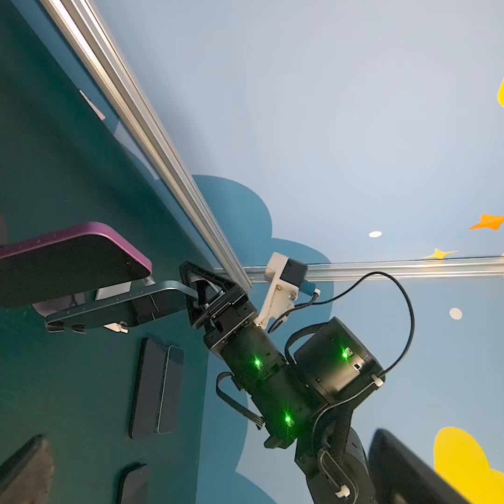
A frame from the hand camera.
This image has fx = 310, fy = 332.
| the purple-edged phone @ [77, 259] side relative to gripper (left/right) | Left. |
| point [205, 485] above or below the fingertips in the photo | Below. |
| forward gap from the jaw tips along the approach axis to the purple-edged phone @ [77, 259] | 12.5 centimetres. |
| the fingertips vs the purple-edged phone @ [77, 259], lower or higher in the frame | Lower. |
